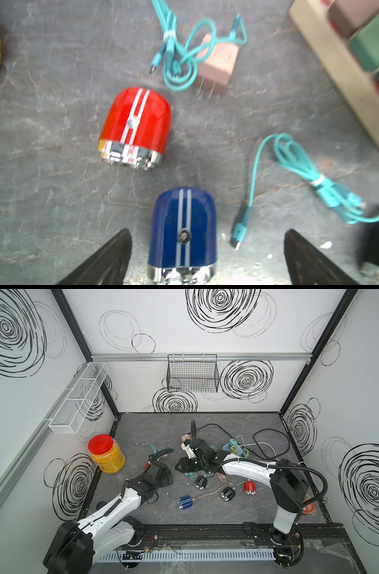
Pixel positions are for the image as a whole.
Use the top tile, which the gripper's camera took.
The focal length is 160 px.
approach-axis distance from the gripper tips to the dark blue electric shaver located at (x=183, y=234): 0.8 in
the dark blue electric shaver located at (x=183, y=234) left/right of gripper: left
